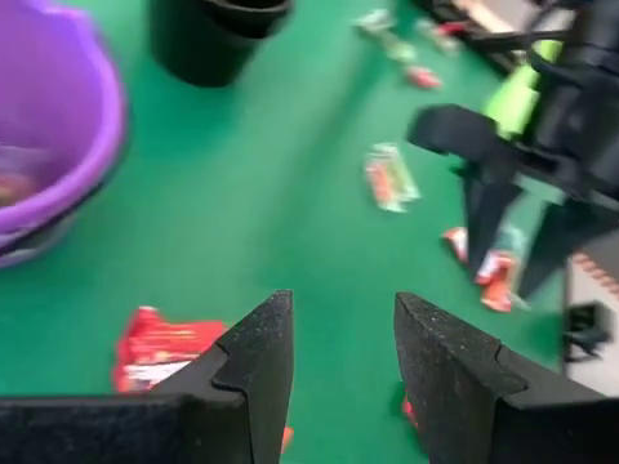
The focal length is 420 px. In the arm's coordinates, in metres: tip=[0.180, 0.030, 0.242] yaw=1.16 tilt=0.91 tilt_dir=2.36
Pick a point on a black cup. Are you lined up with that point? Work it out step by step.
Black cup: at (208, 32)
Where the gripper would land if lowered vertically: (184, 401)
Gap right in the image: about -0.032 m (measured parallel to the ground, though from here the point appears right of the landing spot)
Gap up in the image: about 0.289 m
Image right, in the arm's axes = (cos(yaw), sin(yaw)) = (cos(1.16), sin(1.16)) = (0.399, 0.917)
Image up, in the arm's axes = (-sin(yaw), cos(yaw)) = (-0.917, 0.399)
Move = gap right * image right + gap up * image up = -0.032 * (0.399, 0.917) + 0.289 * (-0.917, 0.399) = (-0.278, 0.086) m
Target = tip + move = (0.180, 0.030) + (-0.278, 0.086) = (-0.098, 0.116) m
Length of the move = sqrt((-0.278)^2 + 0.086^2) = 0.291 m
Lined up (within 0.02 m)? 0.291 >= 0.02, so no
